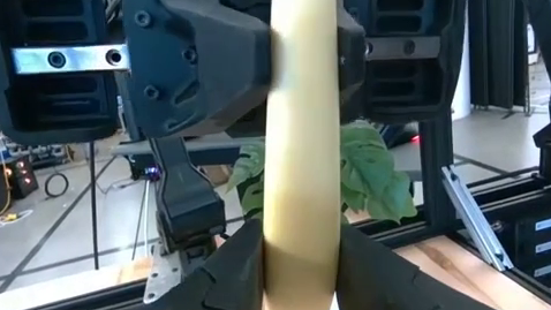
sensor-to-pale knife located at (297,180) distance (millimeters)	84
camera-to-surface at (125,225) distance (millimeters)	3037
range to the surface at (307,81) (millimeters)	82
